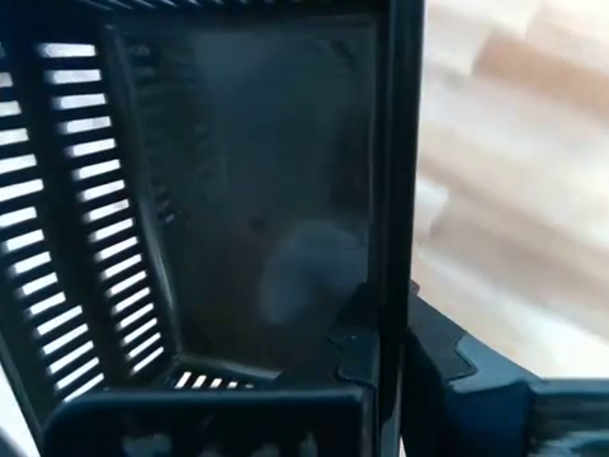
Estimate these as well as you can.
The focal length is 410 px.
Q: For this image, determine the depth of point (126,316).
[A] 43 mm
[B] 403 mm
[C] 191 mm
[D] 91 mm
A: [C] 191 mm
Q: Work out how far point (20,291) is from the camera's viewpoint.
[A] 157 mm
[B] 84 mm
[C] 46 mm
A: [A] 157 mm
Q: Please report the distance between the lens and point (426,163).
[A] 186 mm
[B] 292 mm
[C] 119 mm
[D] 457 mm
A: [B] 292 mm
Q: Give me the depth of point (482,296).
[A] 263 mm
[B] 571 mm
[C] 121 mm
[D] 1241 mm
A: [A] 263 mm
